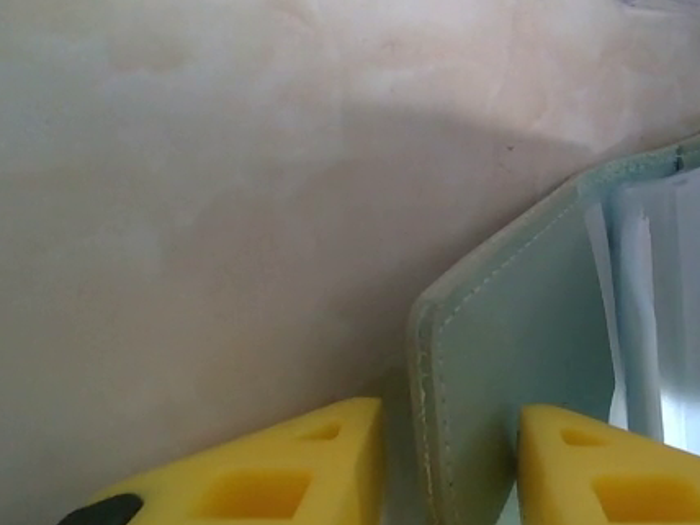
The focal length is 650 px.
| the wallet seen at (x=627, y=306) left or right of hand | right |
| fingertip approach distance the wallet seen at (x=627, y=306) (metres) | 0.05 |
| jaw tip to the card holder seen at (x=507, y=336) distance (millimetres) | 16 |
